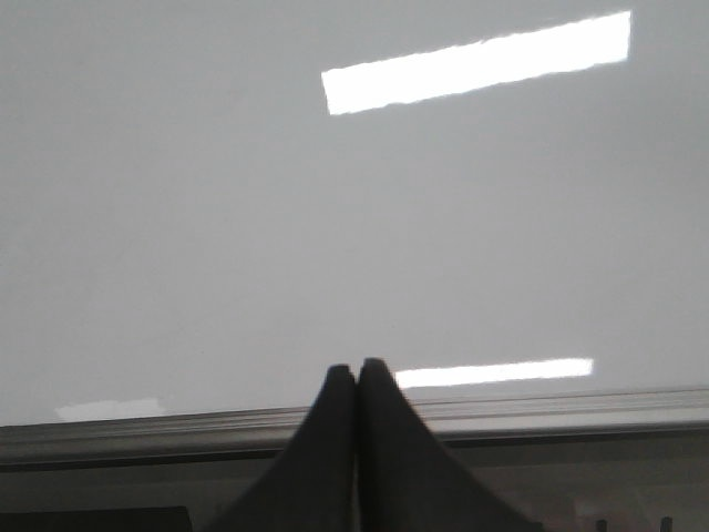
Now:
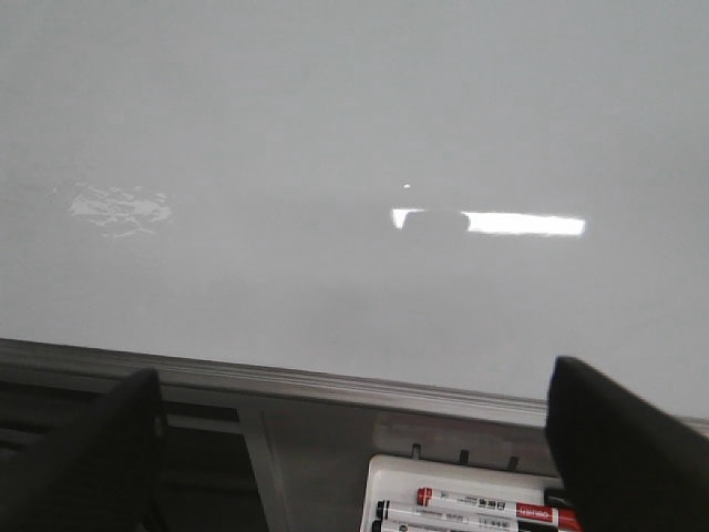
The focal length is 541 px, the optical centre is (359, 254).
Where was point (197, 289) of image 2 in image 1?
[129, 333]
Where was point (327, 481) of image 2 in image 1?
out of view
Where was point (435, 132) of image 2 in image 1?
[367, 129]
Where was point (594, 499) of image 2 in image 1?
on the gripper
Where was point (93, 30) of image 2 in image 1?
[32, 99]
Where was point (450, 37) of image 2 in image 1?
[368, 47]
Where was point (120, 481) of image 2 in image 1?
on the gripper
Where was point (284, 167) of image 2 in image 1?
[219, 189]
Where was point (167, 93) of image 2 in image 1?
[101, 141]
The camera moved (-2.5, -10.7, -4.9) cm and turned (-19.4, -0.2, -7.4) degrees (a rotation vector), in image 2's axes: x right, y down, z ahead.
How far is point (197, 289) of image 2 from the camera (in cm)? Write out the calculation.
Same point in image 1: (129, 333)
Lens distortion: small
With the camera's turn undone = (129, 333) rotated by (19.4, 0.2, 7.4) degrees = (131, 117)
Shift in y = 117 − 289 = -172 px
Pixels from centre = 117 − 254 = -137 px
Depth = (focal length × move down − pixels from centre × move ahead) ÷ shift = (541 × (-10.7) − (-137) × (-4.9)) ÷ (-172) = (-5788.7 − 671.3) ÷ (-172) = -6460 ÷ (-172) = 37.6 cm
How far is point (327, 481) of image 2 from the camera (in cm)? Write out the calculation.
Same point in image 1: out of view, so can't triangulate
Depth ≈ 50.5 cm
